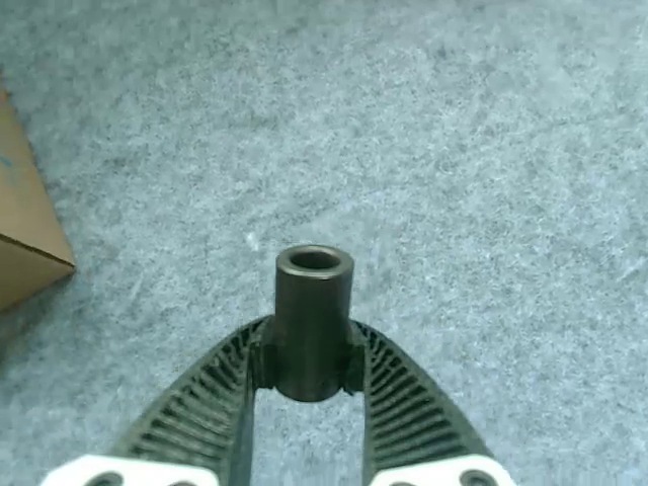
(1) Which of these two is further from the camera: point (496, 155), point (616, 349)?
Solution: point (496, 155)
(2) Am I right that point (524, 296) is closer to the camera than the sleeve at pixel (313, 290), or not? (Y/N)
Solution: N
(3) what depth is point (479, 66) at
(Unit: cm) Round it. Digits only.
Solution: 22
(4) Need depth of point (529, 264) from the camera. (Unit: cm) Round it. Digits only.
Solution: 19
